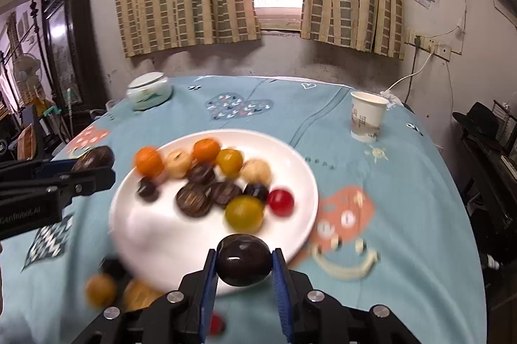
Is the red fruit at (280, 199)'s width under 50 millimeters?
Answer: yes
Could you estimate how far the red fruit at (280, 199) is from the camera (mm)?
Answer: approx. 236 millimeters
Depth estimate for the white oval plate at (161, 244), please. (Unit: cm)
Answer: approx. 23.7 centimeters
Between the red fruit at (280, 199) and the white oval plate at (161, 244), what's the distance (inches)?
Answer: approx. 5.7 inches
